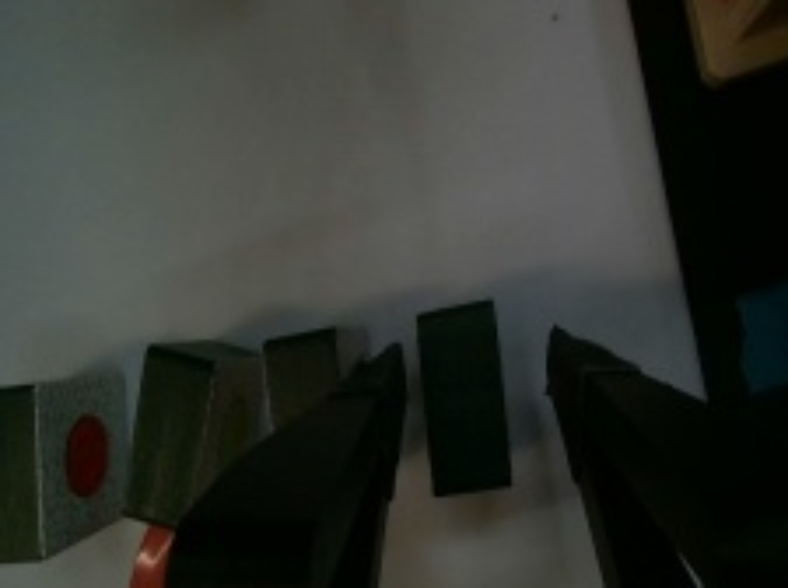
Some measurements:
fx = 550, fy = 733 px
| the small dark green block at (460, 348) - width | 22 mm |
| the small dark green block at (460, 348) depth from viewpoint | 147 mm |
